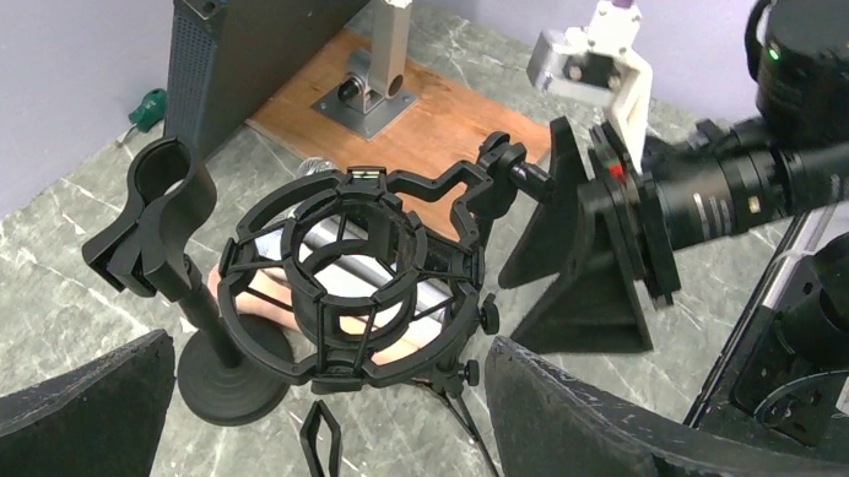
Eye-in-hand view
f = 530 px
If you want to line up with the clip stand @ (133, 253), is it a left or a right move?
Left.

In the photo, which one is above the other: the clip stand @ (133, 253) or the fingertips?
The clip stand @ (133, 253).

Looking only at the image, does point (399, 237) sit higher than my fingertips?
Yes.

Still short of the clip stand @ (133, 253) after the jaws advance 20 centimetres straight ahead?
No.

